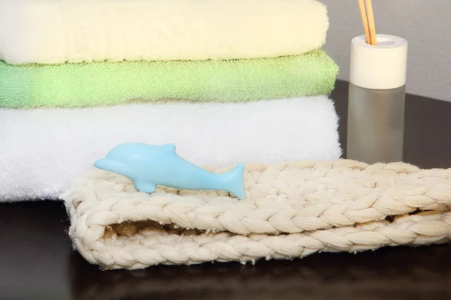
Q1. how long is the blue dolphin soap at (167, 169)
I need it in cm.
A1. approximately 9.7 centimeters

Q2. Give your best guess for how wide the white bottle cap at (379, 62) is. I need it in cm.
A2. approximately 4.2 centimeters

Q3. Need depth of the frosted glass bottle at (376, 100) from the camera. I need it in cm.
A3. approximately 82.0 centimeters

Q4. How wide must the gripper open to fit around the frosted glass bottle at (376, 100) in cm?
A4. approximately 4.1 centimeters

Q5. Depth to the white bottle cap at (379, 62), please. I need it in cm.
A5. approximately 80.8 centimeters

